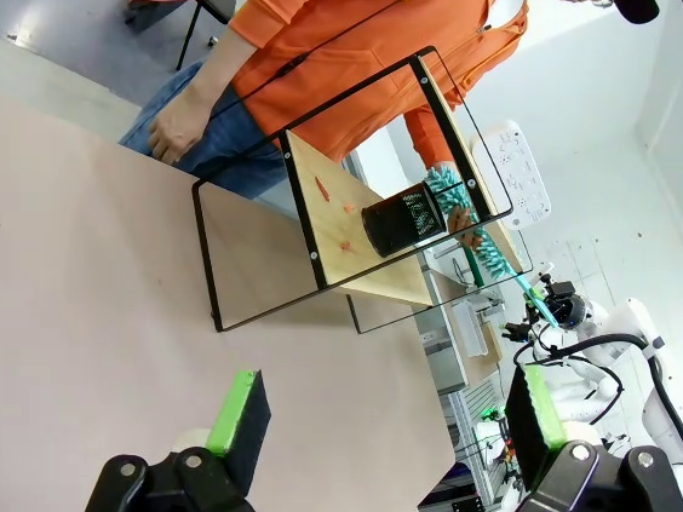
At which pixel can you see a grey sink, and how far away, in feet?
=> not in view
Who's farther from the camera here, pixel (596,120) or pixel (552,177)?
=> pixel (552,177)
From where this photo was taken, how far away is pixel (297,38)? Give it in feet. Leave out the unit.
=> 2.0
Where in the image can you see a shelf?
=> (343,217)
